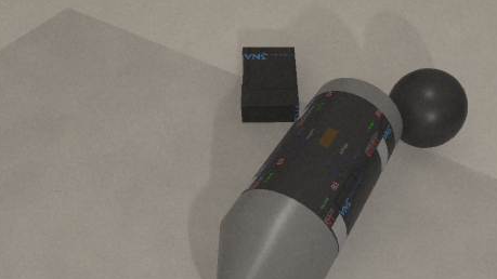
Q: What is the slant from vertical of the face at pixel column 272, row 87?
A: roughly 90°
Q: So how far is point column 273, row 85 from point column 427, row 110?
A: roughly 0.120 meters
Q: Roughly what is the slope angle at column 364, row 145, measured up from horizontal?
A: roughly 39°
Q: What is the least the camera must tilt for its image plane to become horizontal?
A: roughly 44°
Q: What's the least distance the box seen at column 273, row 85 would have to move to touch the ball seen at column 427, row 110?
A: roughly 0.064 meters
